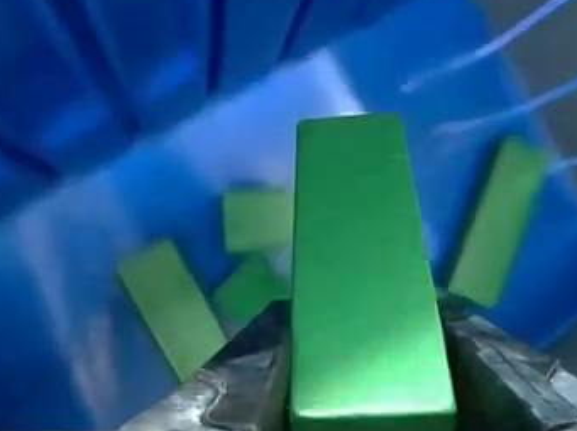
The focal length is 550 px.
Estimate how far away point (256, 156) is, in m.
0.234
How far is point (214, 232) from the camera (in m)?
0.228
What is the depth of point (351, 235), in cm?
10.0
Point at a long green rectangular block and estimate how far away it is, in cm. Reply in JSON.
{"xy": [254, 286], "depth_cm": 22.0}
